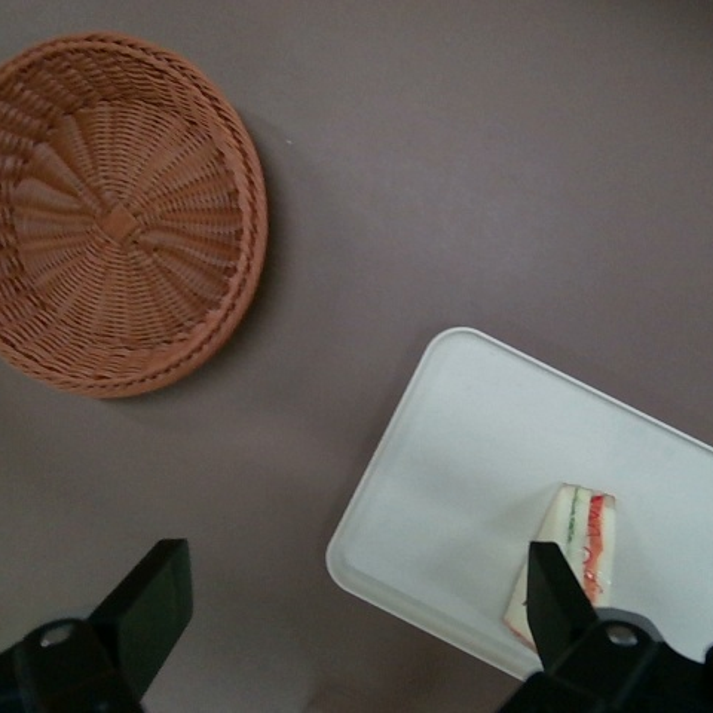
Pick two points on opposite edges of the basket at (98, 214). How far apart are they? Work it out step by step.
Actual span ≈ 29.1 cm
Edge pixels: (101, 34), (101, 397)
Apparent span = 397 - 34 = 363 px
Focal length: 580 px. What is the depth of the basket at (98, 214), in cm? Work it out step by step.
Depth = focal length · actual span / apparent span = 580 · 29.1 / 363 = 46.5 cm
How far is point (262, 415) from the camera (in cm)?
53.0
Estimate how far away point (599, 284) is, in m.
0.491
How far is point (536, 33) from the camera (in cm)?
47.8
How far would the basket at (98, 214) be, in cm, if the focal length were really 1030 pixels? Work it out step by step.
Depth = focal length · actual span / apparent span = 1030 · 29.1 / 363 = 82.6 cm
